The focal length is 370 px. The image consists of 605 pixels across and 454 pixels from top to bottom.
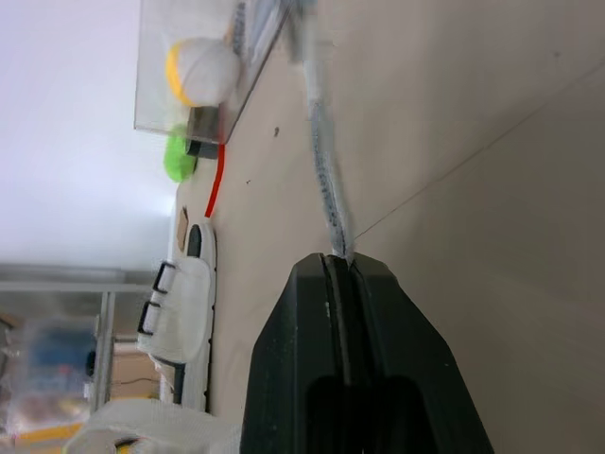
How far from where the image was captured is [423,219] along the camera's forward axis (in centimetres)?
12.3

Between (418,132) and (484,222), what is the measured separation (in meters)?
0.045

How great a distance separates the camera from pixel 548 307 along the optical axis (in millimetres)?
83

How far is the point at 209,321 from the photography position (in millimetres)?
374

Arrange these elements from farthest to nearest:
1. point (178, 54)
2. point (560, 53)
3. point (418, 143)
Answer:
point (178, 54) → point (418, 143) → point (560, 53)

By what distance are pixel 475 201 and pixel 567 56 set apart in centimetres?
4.1

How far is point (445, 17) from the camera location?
12.6 cm

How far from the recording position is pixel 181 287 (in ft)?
1.271

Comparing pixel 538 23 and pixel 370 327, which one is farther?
pixel 538 23

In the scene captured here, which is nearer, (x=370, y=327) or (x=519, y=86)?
(x=370, y=327)

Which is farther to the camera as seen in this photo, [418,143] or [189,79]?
[189,79]

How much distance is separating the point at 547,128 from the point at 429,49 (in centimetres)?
6.0

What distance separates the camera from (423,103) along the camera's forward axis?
131 millimetres

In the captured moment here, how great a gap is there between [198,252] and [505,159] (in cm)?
36.0

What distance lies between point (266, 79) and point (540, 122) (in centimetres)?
28.8

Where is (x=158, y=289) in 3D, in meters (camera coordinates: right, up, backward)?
(-0.150, -0.063, -0.381)

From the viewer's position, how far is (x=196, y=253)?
1.380ft

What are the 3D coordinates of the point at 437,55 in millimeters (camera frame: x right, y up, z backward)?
(47, 61, -127)

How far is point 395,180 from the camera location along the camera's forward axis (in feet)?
0.453

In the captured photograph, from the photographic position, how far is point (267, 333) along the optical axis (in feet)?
0.224

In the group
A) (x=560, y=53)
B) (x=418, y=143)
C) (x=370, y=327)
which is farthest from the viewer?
(x=418, y=143)

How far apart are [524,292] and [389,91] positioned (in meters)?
0.094

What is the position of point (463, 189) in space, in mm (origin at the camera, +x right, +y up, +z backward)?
(48, 12, -110)
